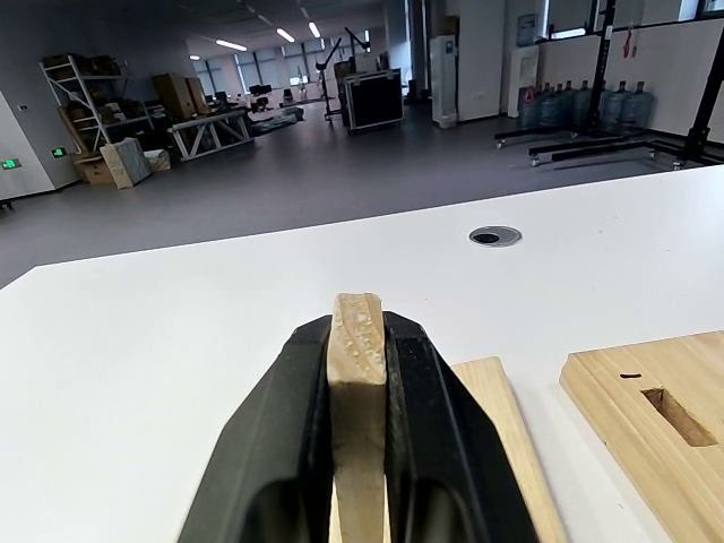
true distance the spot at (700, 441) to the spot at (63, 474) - 35.2 cm
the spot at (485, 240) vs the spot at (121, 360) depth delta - 9.0 cm
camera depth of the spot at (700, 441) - 15.4 cm
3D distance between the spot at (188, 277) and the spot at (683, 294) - 50.3 cm
